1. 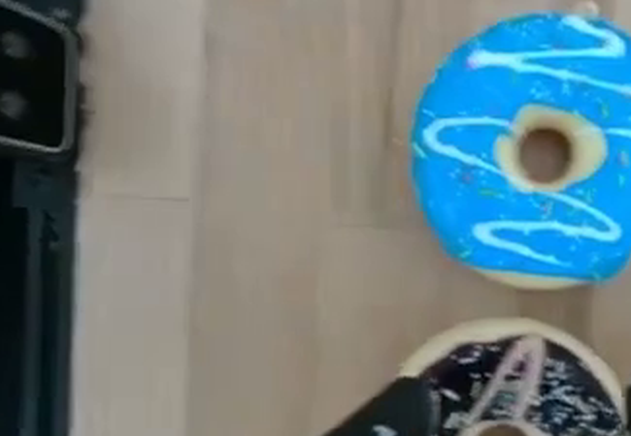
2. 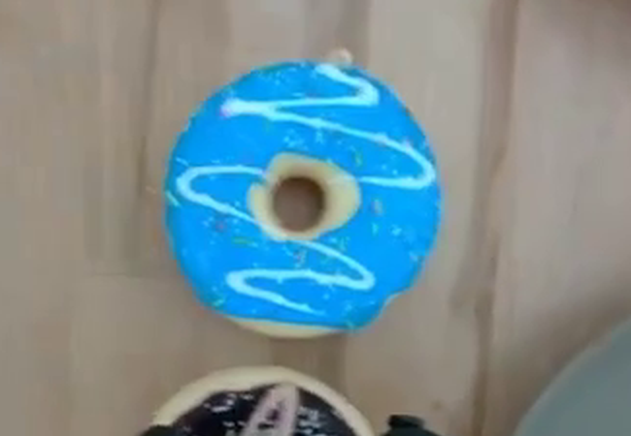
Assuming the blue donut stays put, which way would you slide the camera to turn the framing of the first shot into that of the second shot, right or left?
right
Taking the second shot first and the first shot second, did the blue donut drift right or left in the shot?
right
